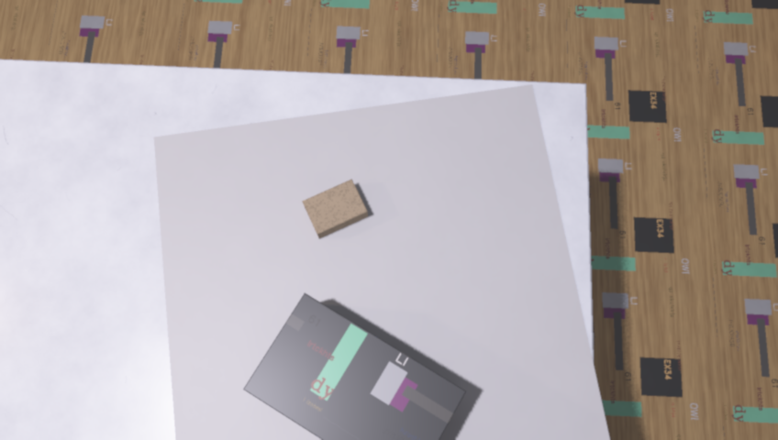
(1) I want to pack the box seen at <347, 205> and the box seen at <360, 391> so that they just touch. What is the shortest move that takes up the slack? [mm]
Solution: 68 millimetres
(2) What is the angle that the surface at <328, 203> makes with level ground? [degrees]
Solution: 0°
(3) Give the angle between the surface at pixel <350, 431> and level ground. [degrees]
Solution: 0°
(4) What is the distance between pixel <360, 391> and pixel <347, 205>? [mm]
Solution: 197 millimetres
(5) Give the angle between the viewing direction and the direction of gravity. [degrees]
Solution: 14°
